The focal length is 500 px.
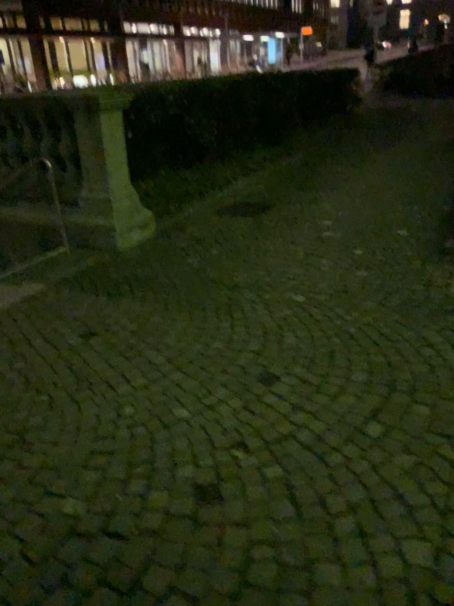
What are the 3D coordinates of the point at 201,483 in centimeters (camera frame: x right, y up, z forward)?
(-10, -77, 207)

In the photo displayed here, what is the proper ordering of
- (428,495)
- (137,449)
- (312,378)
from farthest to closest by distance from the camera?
(312,378) > (137,449) > (428,495)

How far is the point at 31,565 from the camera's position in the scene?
1765mm

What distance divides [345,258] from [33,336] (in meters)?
2.58

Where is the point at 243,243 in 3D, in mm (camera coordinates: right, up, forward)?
(163, 487, 4641)

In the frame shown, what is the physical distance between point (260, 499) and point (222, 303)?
1920 mm

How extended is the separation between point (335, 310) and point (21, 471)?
7.37ft

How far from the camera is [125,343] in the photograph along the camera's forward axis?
3.26 metres

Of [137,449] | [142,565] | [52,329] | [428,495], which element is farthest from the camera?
[52,329]

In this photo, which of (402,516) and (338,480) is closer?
(402,516)

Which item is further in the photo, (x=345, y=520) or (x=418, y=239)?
(x=418, y=239)

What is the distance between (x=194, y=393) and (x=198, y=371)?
22cm

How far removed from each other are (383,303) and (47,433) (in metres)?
2.41

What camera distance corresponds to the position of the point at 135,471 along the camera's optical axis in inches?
84.8

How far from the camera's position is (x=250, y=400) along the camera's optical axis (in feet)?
8.45

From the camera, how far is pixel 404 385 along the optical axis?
8.70ft

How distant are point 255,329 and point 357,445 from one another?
125 cm

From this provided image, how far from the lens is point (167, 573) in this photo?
1.75 meters

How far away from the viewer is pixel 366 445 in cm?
222

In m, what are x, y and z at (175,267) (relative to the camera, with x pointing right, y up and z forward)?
(-0.45, 0.26, 4.45)

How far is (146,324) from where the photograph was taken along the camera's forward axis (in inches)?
138

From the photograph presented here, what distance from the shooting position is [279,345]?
3113 mm

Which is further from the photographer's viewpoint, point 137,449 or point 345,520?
point 137,449
